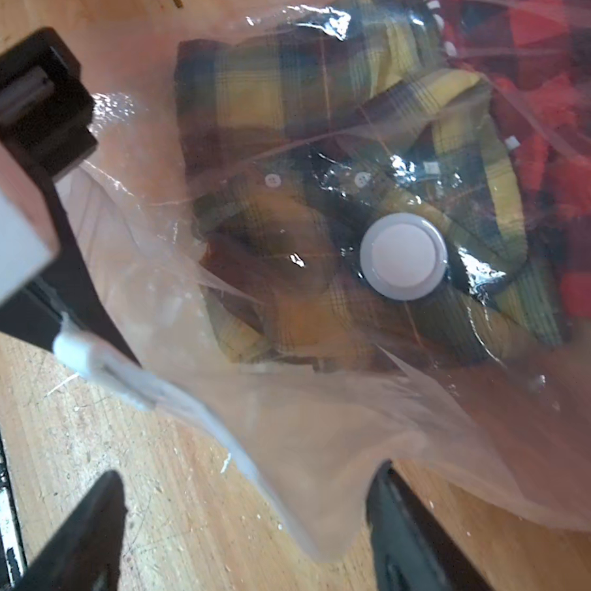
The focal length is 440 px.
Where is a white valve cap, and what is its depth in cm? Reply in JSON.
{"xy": [402, 260], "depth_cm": 31.9}
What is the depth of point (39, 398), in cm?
33.6
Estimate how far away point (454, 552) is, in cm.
6.9
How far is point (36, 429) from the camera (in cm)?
32.7
